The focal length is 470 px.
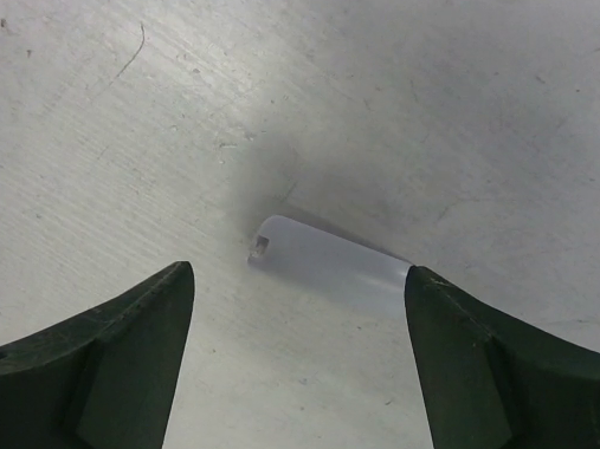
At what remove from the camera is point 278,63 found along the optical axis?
0.467 feet

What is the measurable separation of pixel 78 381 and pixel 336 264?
0.110 m

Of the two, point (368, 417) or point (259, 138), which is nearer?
point (259, 138)

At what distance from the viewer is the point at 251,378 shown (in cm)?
21.1

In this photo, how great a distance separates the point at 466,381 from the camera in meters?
0.094

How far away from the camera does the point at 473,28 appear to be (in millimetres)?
128

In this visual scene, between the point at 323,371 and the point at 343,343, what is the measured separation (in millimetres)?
19

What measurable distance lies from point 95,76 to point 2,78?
0.036 meters

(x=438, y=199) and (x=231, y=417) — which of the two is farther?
(x=231, y=417)

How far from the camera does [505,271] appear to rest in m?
0.163

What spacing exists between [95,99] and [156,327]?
0.089 m

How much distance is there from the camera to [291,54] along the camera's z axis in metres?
0.140

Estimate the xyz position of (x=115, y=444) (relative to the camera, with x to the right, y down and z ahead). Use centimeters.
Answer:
(-3.6, 4.3, 9.1)

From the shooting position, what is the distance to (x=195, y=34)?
0.143 meters

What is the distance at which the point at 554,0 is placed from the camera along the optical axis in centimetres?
12.2

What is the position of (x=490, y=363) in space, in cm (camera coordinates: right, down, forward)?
(3.4, 2.5, 8.3)

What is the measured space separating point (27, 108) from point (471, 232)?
0.530 feet

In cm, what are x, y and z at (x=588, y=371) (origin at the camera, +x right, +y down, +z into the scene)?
(4.0, 2.1, 6.4)

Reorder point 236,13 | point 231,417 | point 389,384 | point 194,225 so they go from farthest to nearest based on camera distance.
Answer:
point 231,417, point 389,384, point 194,225, point 236,13

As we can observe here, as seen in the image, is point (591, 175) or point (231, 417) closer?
point (591, 175)

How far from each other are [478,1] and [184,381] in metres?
0.194

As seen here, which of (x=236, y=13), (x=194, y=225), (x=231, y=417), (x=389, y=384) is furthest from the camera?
(x=231, y=417)

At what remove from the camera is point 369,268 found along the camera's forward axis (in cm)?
17.2
